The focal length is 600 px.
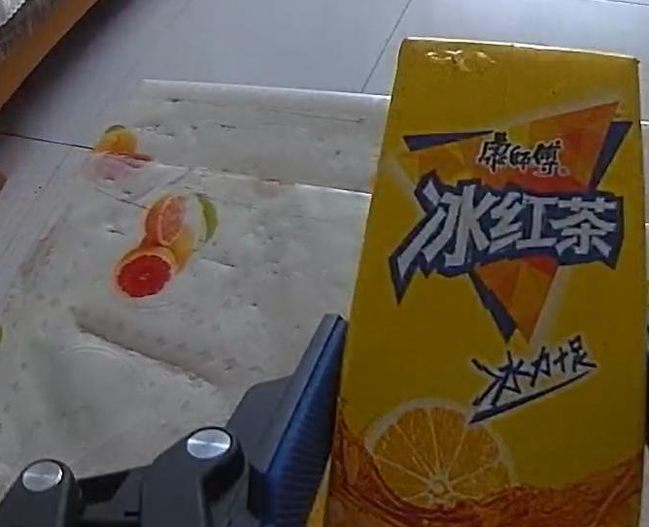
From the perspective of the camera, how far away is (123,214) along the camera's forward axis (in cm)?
38.6

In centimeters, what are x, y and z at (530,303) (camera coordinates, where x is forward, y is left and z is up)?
(10.2, -3.6, -0.8)

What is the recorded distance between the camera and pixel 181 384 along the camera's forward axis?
308 mm

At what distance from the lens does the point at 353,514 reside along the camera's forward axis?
0.10 m

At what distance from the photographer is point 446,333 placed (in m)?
0.10

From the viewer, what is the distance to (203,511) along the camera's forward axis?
7.4 cm

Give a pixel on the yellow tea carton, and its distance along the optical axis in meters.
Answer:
[495, 372], 0.100 meters

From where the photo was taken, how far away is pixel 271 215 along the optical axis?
0.35 meters

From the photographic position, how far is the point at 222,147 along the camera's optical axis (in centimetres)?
39.8

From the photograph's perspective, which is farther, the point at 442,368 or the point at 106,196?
the point at 106,196

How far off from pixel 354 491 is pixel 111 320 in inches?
10.80

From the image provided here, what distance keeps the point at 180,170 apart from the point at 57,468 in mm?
330

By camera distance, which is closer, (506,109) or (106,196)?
(506,109)

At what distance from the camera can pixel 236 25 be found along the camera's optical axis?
4.237 feet

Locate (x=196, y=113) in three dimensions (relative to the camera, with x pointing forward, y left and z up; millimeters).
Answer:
(425, 97, 106)

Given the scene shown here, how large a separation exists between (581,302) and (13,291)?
38.1cm

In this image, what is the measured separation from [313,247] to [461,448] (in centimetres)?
24.1

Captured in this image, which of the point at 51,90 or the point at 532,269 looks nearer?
the point at 532,269
